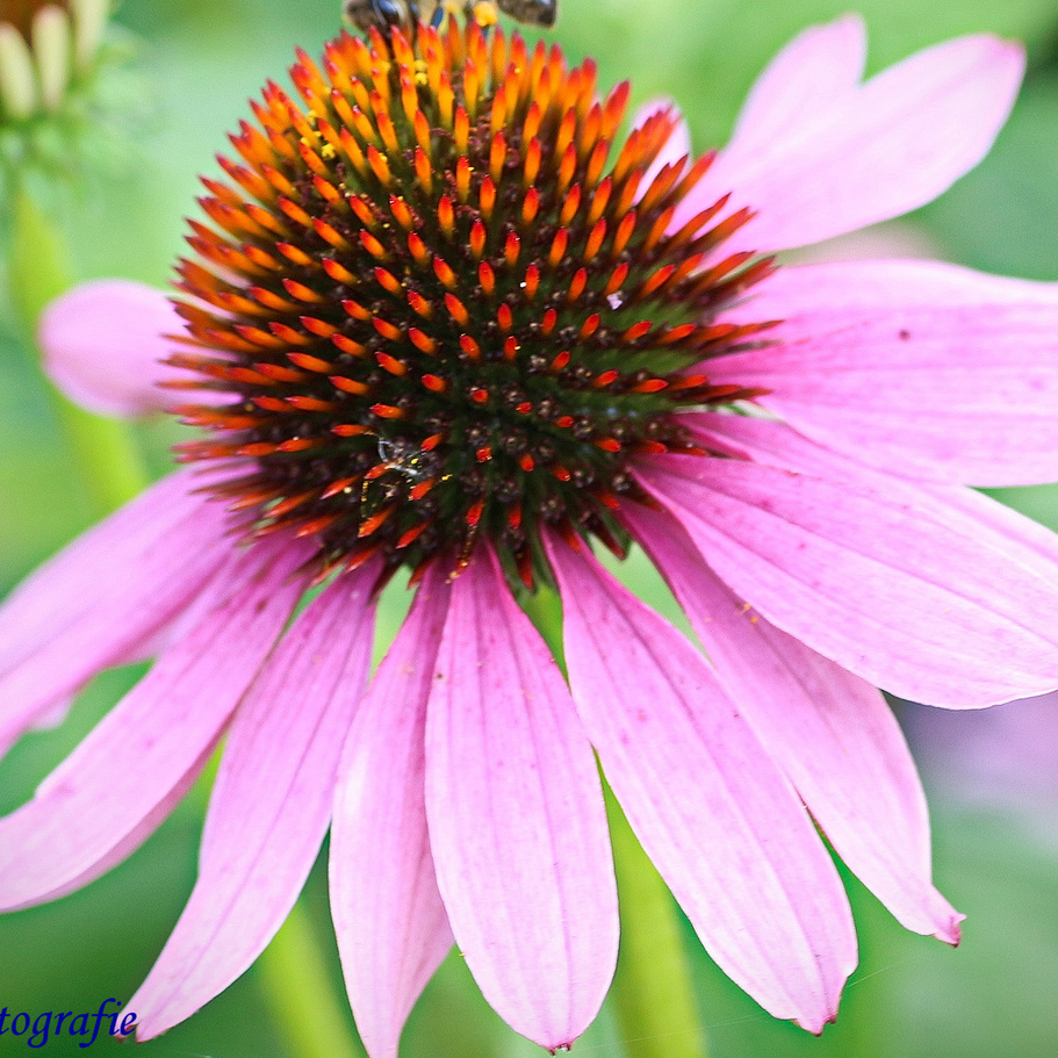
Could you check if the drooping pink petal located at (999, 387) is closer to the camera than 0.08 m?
no
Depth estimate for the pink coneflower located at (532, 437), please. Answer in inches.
Roughly 4.5 in from the viewpoint.
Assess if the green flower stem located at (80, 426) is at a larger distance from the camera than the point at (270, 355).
yes
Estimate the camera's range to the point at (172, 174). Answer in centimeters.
Estimated at 17.1 cm.
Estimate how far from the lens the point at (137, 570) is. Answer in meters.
The camera is 0.126 m from the point at (137, 570).
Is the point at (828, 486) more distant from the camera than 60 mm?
yes
